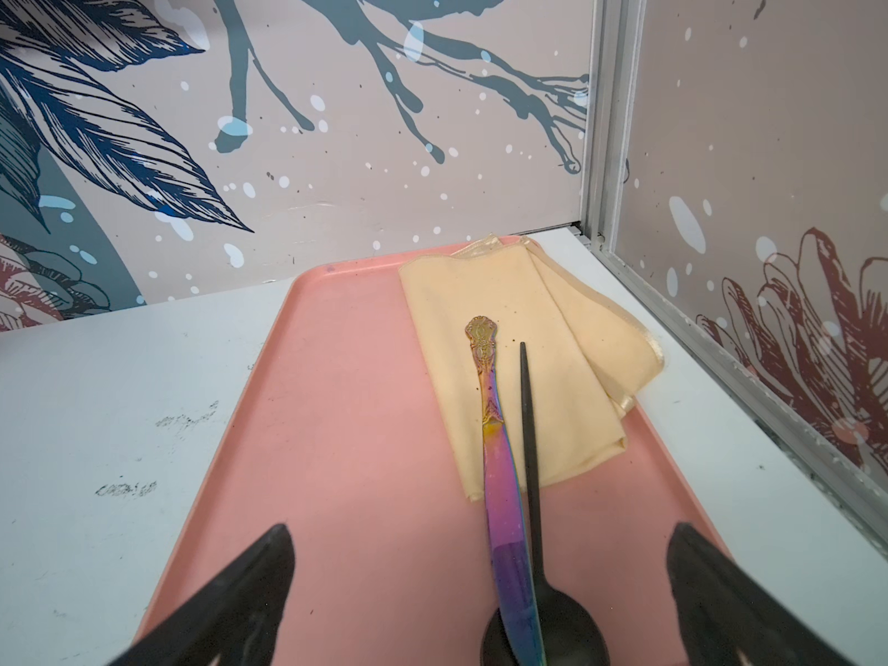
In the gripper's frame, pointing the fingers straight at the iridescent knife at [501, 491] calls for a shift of 1.1 cm to the right and 8.0 cm down.
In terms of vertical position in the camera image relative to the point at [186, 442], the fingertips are further down.
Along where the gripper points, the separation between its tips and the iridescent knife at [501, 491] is 8.5 cm.
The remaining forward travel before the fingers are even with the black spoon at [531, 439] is 11.5 cm.
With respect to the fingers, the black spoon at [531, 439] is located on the right.
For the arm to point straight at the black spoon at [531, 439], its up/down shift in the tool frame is 7.1 cm down.
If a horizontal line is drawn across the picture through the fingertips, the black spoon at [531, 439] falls above it.
